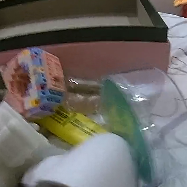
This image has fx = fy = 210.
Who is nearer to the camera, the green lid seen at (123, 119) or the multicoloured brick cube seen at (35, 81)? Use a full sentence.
Of the green lid seen at (123, 119) and the multicoloured brick cube seen at (35, 81), the one in front from the camera's view is the green lid.
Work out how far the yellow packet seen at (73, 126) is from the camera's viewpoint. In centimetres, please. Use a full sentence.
Measured from the camera, the yellow packet seen at (73, 126) is 14.3cm away.
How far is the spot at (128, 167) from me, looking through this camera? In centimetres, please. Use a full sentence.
The distance from the camera to the spot at (128, 167) is 9.4cm.
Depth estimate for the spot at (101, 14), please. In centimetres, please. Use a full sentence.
The estimated depth of the spot at (101, 14) from the camera is 35.7cm.
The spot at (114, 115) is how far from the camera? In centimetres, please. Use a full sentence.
The depth of the spot at (114, 115) is 11.9cm.
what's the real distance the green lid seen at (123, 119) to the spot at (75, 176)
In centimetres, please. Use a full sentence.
The actual distance between the green lid seen at (123, 119) and the spot at (75, 176) is close to 4.1cm.
